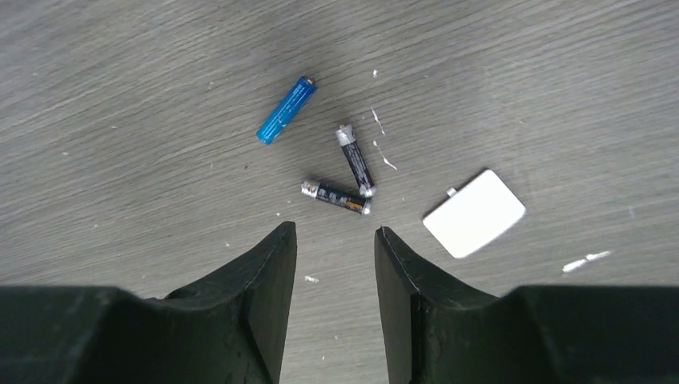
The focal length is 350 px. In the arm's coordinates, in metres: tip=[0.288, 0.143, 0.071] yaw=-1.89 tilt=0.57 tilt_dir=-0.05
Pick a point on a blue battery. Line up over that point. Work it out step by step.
Blue battery: at (283, 114)
Where the gripper would land: (353, 190)
Gap right in the picture ≈ -0.038 m
Gap up in the picture ≈ 0.043 m
Picture right, in the arm's axes = (cos(yaw), sin(yaw)) = (cos(-1.89), sin(-1.89)) = (-0.314, -0.949)
Picture up, in the arm's axes = (-sin(yaw), cos(yaw)) = (0.949, -0.314)
Move = gap right × picture right + gap up × picture up = -0.038 × (-0.314, -0.949) + 0.043 × (0.949, -0.314) = (0.053, 0.023) m
New position = tip + move = (0.288, 0.143) + (0.053, 0.023) = (0.341, 0.166) m
Distance to move = √(0.053² + 0.023²) = 0.058 m
Lined up to begin with (within 0.02 m)? 0.058 ≥ 0.02, so no
